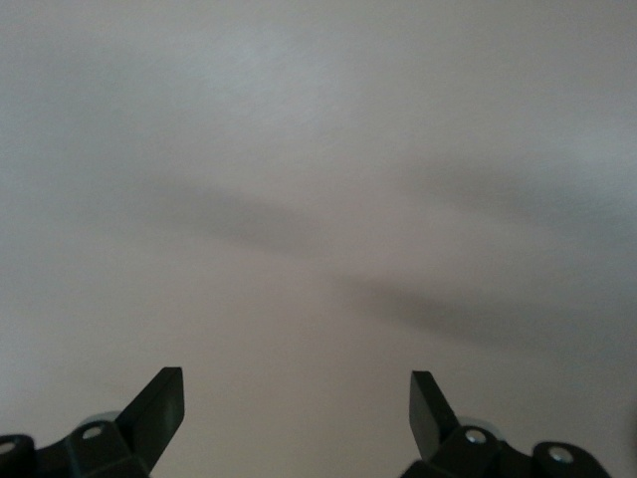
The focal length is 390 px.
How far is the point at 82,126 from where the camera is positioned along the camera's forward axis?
0.32 metres

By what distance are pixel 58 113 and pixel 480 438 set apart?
1.238 ft

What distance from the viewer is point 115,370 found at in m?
0.38

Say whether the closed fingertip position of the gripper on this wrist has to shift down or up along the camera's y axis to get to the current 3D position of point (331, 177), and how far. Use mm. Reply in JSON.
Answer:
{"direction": "up", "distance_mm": 111}

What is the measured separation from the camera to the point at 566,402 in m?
0.30

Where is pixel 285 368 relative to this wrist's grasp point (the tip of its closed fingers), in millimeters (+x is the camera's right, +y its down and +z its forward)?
(-22, 50, 179)

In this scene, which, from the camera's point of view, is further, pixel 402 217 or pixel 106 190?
pixel 106 190

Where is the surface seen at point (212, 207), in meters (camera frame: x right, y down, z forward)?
(-0.089, -0.029, 0.315)

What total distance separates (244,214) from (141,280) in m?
0.12

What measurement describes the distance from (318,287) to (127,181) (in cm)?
18.4

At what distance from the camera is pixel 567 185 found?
0.851 ft

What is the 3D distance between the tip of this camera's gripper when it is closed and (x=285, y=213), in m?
0.17

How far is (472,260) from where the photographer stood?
285 mm

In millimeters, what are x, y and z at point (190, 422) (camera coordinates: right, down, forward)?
(-131, 179, 383)

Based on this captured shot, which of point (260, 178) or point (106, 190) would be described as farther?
point (106, 190)

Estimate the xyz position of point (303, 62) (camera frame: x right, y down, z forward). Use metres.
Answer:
(-0.013, -0.128, 0.271)

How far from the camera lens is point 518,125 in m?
0.26

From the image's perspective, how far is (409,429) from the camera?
13.20 inches

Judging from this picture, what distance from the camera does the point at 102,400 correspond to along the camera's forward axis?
0.40m

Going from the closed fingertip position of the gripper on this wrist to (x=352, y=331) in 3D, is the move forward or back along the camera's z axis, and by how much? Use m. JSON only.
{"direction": "forward", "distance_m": 0.156}

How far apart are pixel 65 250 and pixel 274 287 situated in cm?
20.4

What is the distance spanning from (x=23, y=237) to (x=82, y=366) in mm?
140

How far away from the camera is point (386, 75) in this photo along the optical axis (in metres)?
0.26

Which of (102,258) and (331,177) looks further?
(102,258)

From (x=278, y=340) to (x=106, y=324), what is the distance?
0.567 feet
